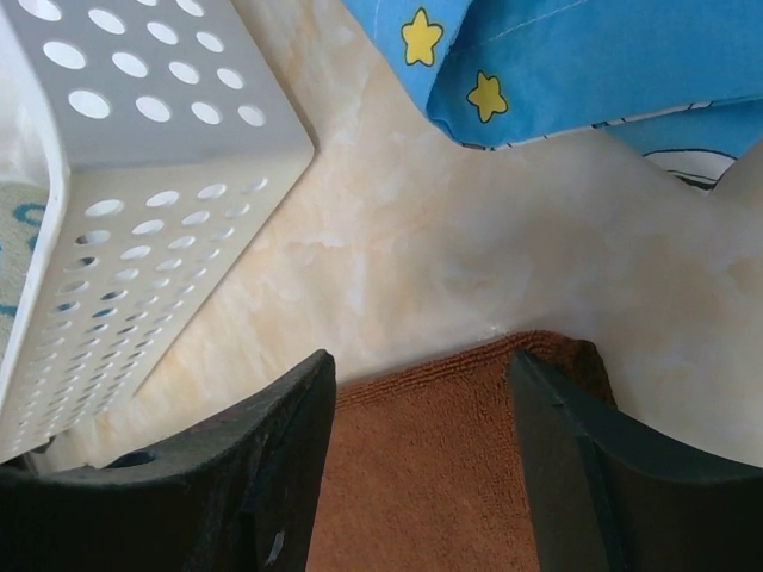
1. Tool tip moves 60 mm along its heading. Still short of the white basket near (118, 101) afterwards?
no
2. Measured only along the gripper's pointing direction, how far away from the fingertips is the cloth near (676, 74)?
16 mm
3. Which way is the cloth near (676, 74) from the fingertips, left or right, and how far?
50 mm to the right
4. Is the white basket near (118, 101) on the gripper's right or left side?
left
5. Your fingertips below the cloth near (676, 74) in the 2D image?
yes
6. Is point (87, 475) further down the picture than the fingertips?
yes
